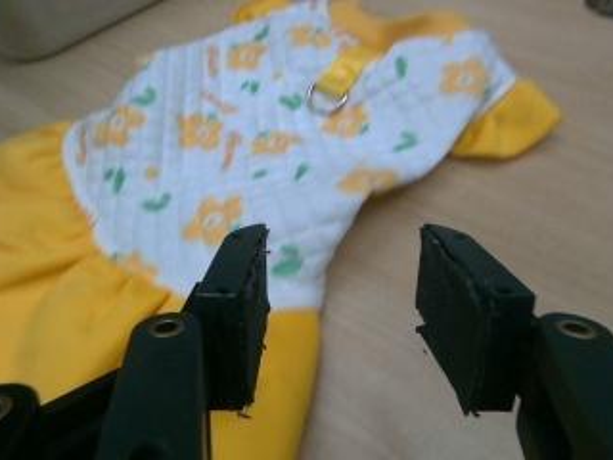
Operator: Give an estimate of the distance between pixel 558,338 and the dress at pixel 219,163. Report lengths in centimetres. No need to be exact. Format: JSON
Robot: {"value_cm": 18}
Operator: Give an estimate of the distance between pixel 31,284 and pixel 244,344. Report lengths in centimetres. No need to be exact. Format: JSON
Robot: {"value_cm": 16}
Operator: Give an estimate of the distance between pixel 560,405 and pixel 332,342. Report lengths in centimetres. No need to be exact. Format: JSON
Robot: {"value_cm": 11}
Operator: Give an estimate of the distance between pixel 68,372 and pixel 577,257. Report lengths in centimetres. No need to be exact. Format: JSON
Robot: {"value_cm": 21}
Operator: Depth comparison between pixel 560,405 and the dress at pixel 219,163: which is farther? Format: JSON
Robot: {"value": "dress at pixel 219,163"}
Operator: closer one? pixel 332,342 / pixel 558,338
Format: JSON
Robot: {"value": "pixel 558,338"}
